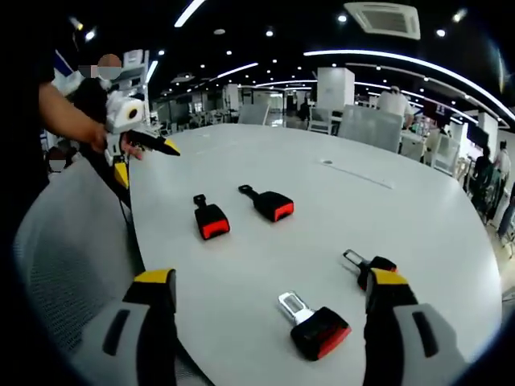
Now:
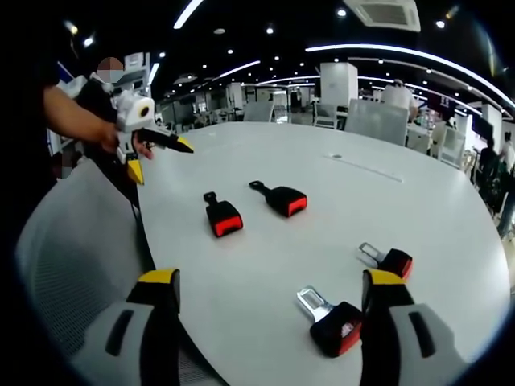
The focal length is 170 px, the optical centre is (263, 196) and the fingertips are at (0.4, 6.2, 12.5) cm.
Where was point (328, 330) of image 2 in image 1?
[308, 334]
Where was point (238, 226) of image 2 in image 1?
[225, 229]
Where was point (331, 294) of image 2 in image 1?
[313, 299]
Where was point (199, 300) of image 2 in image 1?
[187, 301]
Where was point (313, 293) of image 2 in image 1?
[294, 298]
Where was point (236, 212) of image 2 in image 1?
[223, 216]
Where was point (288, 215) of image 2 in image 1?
[274, 220]
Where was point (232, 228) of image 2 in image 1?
[219, 231]
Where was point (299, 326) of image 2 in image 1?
[281, 329]
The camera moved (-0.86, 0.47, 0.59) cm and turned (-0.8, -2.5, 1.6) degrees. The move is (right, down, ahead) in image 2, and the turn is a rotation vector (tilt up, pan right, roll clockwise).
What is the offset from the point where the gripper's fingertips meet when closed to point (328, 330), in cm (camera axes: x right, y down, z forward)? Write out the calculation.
Same point in image 1: (308, 334)
Lens distortion: too large to triangulate
Depth by eye ≈ 10.8 cm
Right of the camera ≈ 5.9 cm
Down from the camera ≈ 12.0 cm
From the fingertips = (right, down, depth) - fingertips = (5.9, 12.0, 10.8) - (0.4, 6.2, 12.5) = (5.5, 5.8, -1.7) cm
Between the fingers? no
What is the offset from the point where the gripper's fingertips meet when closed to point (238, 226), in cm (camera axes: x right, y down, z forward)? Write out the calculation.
Same point in image 1: (225, 229)
Lens distortion: small
With the camera's turn undone = (225, 229) rotated by (0.8, 2.5, -1.6) degrees = (234, 227)
Parallax in x = 234 - 238 = -4 px, too small to triangulate
Depth by eye ≈ 26.7 cm
Right of the camera = (x - centre x) * depth / focal length = (238 - 263) * 26.7 / 170 = -3.9 cm
Down from the camera = (y - centre y) * depth / focal length = (226 - 196) * 26.7 / 170 = 4.7 cm
From the fingertips = (right, down, depth) - fingertips = (-3.9, 4.7, 26.7) - (0.4, 6.2, 12.5) = (-4.3, -1.5, 14.2) cm
Between the fingers? no
